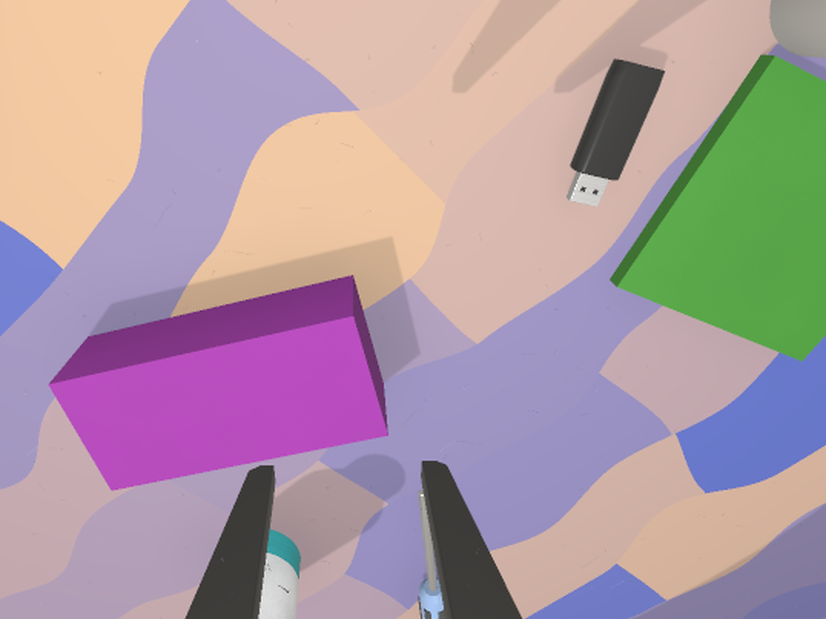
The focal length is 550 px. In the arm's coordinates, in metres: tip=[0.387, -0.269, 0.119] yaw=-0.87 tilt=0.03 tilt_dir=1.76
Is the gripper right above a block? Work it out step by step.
Block: pixel (226, 386)
Spot straight below the gripper: (349, 249)
Error right in the picture ≈ -0.050 m
Error up in the picture ≈ -0.044 m
Picture right, in the arm's axes = (cos(yaw), sin(yaw)) = (cos(-0.87), sin(-0.87)) = (0.645, -0.764)
Picture up, in the arm's axes = (-sin(yaw), cos(yaw)) = (0.764, 0.645)
Move = error right * picture right + error up * picture up = -0.050 * (0.645, -0.764) + (-0.044) * (0.764, 0.645) = (-0.066, 0.010) m
New position = tip + move = (0.387, -0.269) + (-0.066, 0.010) = (0.321, -0.259) m
Length of the move = sqrt((-0.066)^2 + 0.010^2) = 0.067 m
Lined up (within 0.02 m)? 0.067 >= 0.02, so no
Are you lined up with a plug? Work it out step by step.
Plug: pixel (613, 128)
Spot straight below the gripper: (349, 249)
Error right in the picture ≈ 0.099 m
Error up in the picture ≈ 0.052 m
Picture right, in the arm's axes = (cos(yaw), sin(yaw)) = (cos(-0.87), sin(-0.87)) = (0.645, -0.764)
Picture up, in the arm's axes = (-sin(yaw), cos(yaw)) = (0.764, 0.645)
Move = error right * picture right + error up * picture up = 0.099 * (0.645, -0.764) + 0.052 * (0.764, 0.645) = (0.104, -0.042) m
New position = tip + move = (0.387, -0.269) + (0.104, -0.042) = (0.491, -0.311) m
Length of the move = sqrt(0.104^2 + (-0.042)^2) = 0.112 m
Lined up (within 0.02 m)? 0.112 >= 0.02, so no
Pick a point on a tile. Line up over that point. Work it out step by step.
Tile: pixel (754, 217)
Spot straight below the gripper: (349, 249)
Error right in the picture ≈ 0.164 m
Error up in the picture ≈ 0.016 m
Picture right, in the arm's axes = (cos(yaw), sin(yaw)) = (cos(-0.87), sin(-0.87)) = (0.645, -0.764)
Picture up, in the arm's axes = (-sin(yaw), cos(yaw)) = (0.764, 0.645)
Move = error right * picture right + error up * picture up = 0.164 * (0.645, -0.764) + 0.016 * (0.764, 0.645) = (0.118, -0.115) m
New position = tip + move = (0.387, -0.269) + (0.118, -0.115) = (0.505, -0.384) m
Length of the move = sqrt(0.118^2 + (-0.115)^2) = 0.165 m
Lined up before moving (within 0.02 m)? 0.165 >= 0.02, so no
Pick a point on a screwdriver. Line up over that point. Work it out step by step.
Screwdriver: pixel (430, 590)
Spot straight below the gripper: (349, 249)
Error right in the picture ≈ 0.044 m
Error up in the picture ≈ -0.206 m
Picture right, in the arm's axes = (cos(yaw), sin(yaw)) = (cos(-0.87), sin(-0.87)) = (0.645, -0.764)
Picture up, in the arm's axes = (-sin(yaw), cos(yaw)) = (0.764, 0.645)
Move = error right * picture right + error up * picture up = 0.044 * (0.645, -0.764) + (-0.206) * (0.764, 0.645) = (-0.129, -0.166) m
New position = tip + move = (0.387, -0.269) + (-0.129, -0.166) = (0.258, -0.435) m
Length of the move = sqrt((-0.129)^2 + (-0.166)^2) = 0.210 m
Lined up before moving (within 0.02 m)? 0.210 >= 0.02, so no
